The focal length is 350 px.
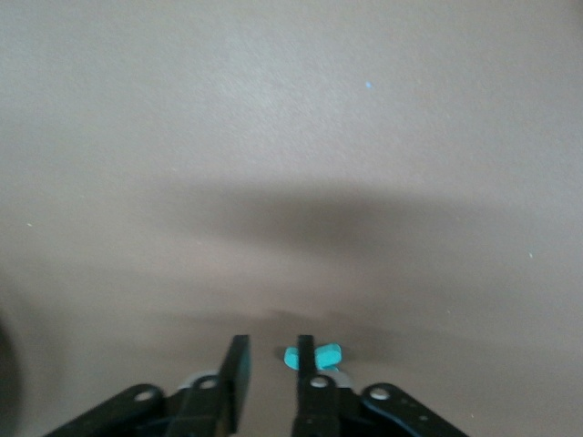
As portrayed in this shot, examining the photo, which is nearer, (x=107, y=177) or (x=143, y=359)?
(x=107, y=177)

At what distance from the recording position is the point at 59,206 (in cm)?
20.3

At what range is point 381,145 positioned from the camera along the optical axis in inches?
7.38

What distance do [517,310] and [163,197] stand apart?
0.213m

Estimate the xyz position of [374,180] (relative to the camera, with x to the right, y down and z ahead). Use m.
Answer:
(0.044, -0.023, 0.191)

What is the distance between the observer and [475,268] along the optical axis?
19.8 centimetres

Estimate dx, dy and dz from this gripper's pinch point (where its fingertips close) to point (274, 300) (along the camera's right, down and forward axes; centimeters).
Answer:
(-0.1, -1.6, 4.3)

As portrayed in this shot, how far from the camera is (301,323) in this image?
0.210m

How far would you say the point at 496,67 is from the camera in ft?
0.582

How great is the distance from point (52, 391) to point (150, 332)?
8.1 cm

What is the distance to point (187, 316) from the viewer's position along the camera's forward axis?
0.696 ft

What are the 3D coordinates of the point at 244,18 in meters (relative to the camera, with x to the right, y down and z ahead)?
(-0.025, -0.104, 0.178)

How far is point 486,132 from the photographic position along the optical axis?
7.23 inches

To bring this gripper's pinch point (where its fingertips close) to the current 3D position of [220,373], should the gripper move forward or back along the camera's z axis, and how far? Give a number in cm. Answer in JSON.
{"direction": "back", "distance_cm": 3.9}

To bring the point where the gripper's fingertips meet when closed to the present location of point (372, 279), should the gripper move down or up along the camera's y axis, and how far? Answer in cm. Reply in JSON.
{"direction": "up", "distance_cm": 2.9}

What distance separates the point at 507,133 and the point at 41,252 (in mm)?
272

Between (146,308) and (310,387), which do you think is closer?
(310,387)

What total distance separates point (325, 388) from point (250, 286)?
0.328ft

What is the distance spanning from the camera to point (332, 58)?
18.0cm

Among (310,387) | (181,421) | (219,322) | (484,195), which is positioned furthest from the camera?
(219,322)

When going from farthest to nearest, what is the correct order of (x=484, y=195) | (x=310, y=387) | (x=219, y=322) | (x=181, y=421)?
(x=219, y=322)
(x=484, y=195)
(x=310, y=387)
(x=181, y=421)

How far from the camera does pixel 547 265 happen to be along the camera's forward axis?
0.196 m

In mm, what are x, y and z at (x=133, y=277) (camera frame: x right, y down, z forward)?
(-96, 33, 209)

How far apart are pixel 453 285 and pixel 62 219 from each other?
0.751ft

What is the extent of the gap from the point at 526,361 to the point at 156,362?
0.737 feet

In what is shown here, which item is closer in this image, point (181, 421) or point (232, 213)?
point (181, 421)

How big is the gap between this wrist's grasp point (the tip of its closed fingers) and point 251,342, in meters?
0.053
